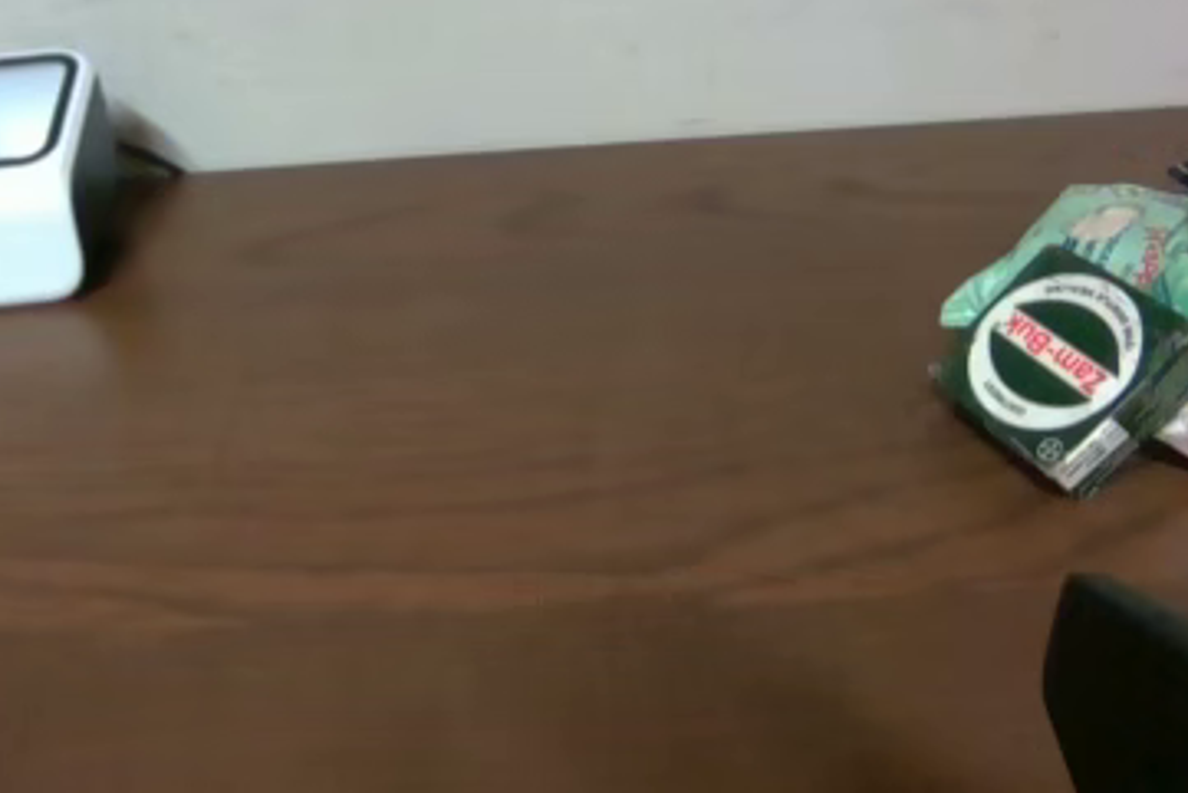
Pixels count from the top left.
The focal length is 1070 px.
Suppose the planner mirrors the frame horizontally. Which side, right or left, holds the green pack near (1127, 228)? left
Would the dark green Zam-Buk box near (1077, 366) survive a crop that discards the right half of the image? no
